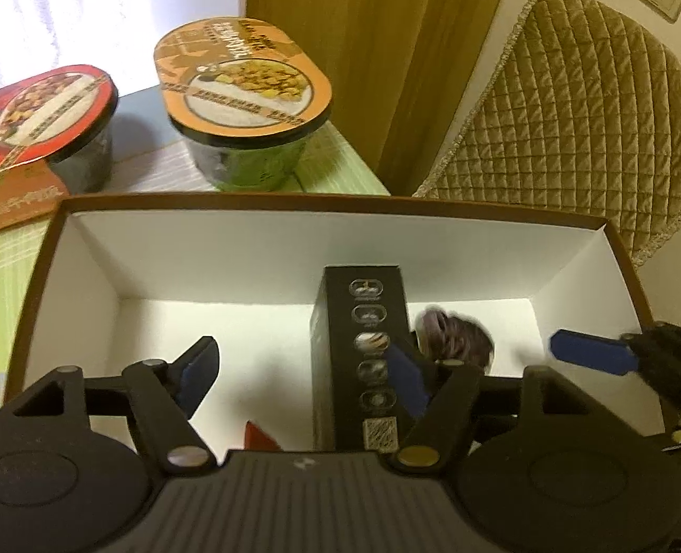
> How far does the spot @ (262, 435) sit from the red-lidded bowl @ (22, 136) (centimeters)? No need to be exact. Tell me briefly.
About 27 centimeters, straight-line.
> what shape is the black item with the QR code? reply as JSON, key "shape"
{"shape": "rectangular box"}
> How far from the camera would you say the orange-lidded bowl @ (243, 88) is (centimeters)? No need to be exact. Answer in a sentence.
The orange-lidded bowl @ (243, 88) sits about 26 centimeters away.
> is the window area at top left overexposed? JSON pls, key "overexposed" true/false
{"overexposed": true}
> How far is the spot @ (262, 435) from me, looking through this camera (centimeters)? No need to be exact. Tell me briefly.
Roughly 22 centimeters from the viewpoint.
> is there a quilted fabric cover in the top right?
Yes, a gold-tan quilted cover is visible at the top right.
